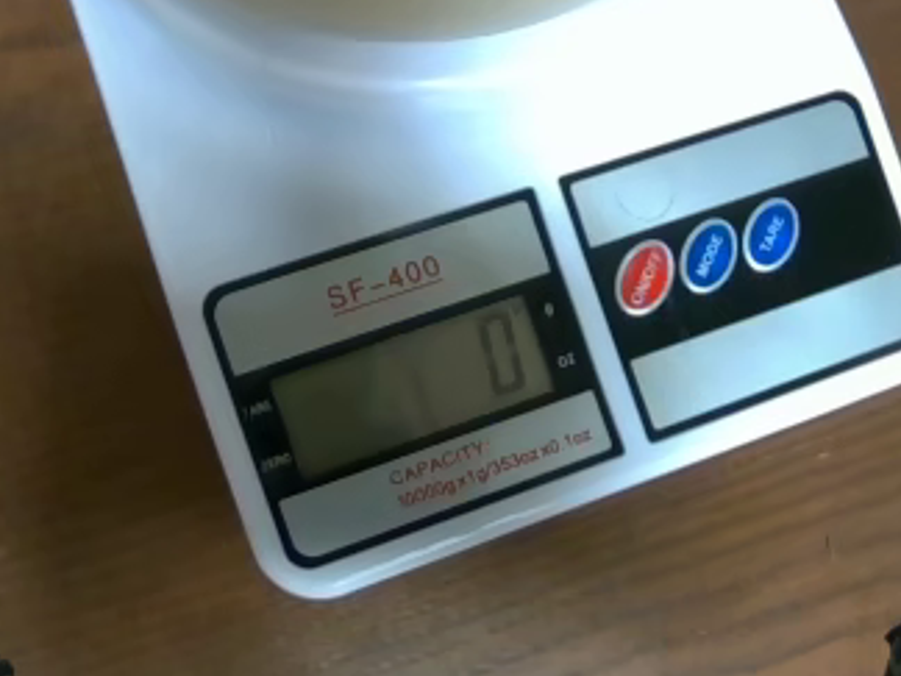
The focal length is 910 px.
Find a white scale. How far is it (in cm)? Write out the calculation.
Pixel: (540, 246)
Edges: (156, 258), (848, 28)
Apparent size = √((848 - 156)² + (258 - 28)²) = 729 px
Physical size ≈ 14.9 cm
Distance from the camera = focal length · physical size / apparent size = 910 · 14.9 / 729 = 18.6 cm
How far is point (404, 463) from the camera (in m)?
0.171
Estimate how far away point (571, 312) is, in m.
0.177
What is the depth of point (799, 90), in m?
0.187
